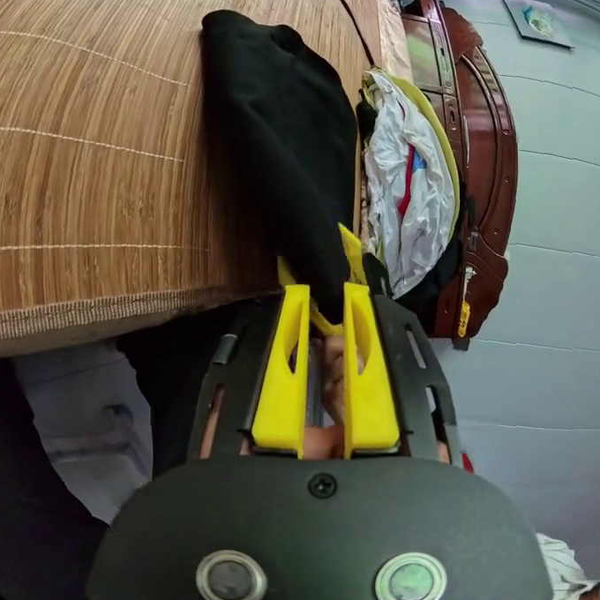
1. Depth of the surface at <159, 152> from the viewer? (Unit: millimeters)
171 mm
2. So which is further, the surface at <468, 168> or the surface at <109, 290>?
the surface at <468, 168>
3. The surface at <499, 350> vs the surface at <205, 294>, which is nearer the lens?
the surface at <205, 294>
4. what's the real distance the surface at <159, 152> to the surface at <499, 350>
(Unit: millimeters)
1920 mm
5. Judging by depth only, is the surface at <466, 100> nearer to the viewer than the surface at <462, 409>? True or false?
true
